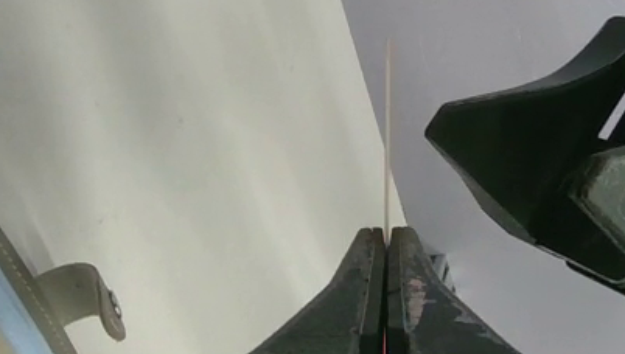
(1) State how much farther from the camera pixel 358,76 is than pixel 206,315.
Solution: 251 millimeters
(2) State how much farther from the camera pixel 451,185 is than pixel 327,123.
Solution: 195 millimeters
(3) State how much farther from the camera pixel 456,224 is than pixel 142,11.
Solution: 394 millimeters
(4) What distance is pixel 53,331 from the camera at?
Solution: 246 millimeters
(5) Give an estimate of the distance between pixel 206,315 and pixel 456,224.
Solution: 439 millimeters
